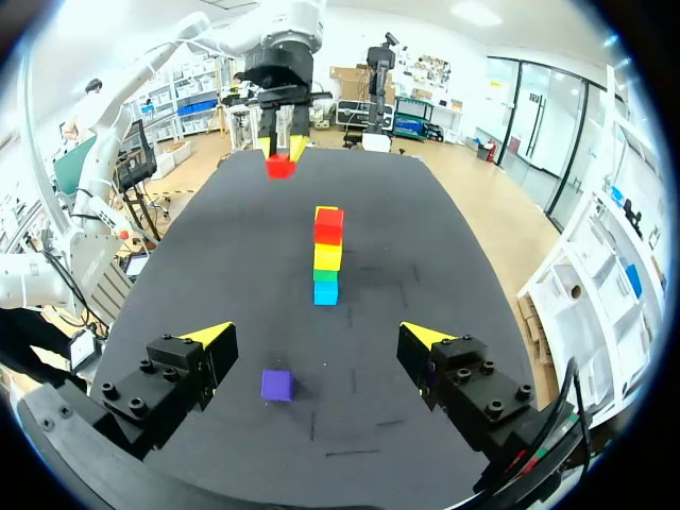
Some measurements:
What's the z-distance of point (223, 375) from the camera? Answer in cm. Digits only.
8.1
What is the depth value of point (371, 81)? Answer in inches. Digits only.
76.6
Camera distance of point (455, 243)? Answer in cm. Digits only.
39.8
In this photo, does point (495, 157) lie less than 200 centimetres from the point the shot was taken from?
no
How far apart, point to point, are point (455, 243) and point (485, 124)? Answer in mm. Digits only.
5030
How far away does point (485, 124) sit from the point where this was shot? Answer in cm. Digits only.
335.0
